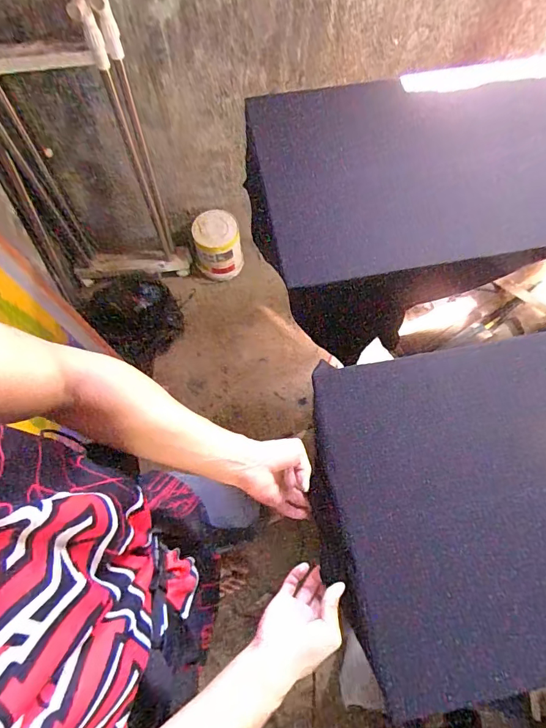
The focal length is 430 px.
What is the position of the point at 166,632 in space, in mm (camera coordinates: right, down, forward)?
(-118, 295, 473)

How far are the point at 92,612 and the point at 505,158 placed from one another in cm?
105.3

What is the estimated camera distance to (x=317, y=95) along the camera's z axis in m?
0.851

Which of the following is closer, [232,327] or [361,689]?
[361,689]

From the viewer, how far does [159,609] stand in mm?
470

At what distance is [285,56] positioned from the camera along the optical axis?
1.182 meters

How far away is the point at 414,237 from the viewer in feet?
3.504

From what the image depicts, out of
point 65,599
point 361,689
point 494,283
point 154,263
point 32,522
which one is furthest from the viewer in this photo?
point 154,263

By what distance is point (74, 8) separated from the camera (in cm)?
88.5

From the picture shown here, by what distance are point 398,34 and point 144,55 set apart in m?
0.697

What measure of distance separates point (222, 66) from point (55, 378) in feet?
3.665

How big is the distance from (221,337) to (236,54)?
902 millimetres

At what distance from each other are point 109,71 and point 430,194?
2.659 ft

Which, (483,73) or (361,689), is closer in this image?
(483,73)

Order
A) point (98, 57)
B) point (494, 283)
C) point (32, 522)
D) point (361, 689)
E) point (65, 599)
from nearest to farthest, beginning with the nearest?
1. point (32, 522)
2. point (65, 599)
3. point (98, 57)
4. point (361, 689)
5. point (494, 283)

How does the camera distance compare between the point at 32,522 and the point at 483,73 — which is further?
the point at 483,73

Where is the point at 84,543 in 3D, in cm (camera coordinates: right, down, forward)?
(-14.2, 13.5, 32.4)

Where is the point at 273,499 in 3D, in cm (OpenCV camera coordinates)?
(0.0, 17.2, 54.6)

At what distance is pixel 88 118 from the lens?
45.98 inches

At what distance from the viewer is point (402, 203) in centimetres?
102.7

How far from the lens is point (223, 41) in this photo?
110.2cm

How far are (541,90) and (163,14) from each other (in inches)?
33.02

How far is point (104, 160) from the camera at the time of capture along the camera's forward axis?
4.310 feet
